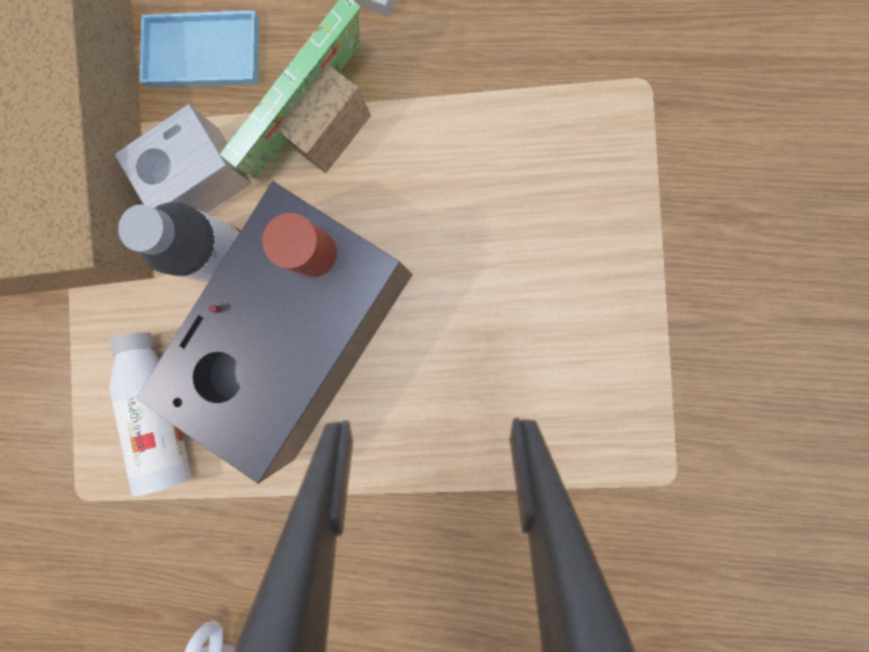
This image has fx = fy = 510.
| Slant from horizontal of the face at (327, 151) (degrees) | 90 |
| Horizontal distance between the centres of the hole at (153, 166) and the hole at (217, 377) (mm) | 174 |
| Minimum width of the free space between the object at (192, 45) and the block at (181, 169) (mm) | 37 |
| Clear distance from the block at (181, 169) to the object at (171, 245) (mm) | 14 |
